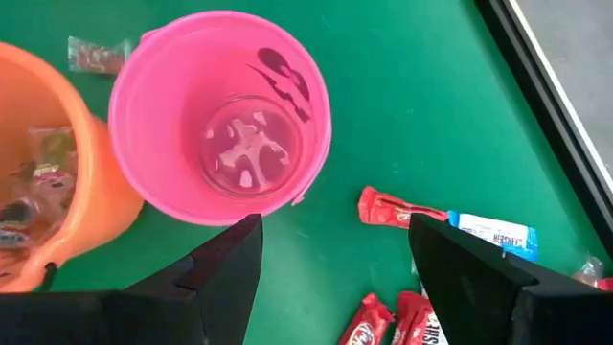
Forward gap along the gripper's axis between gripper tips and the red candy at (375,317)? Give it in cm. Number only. 13.0
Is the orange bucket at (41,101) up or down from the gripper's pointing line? up
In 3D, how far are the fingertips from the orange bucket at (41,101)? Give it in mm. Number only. 268
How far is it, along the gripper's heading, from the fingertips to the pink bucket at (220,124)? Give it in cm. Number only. 22.3
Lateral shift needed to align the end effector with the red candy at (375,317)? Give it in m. 0.050 to the right
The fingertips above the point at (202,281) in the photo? yes
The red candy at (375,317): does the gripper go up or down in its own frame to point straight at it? down
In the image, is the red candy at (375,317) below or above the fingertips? below
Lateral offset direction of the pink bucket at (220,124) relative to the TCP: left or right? left
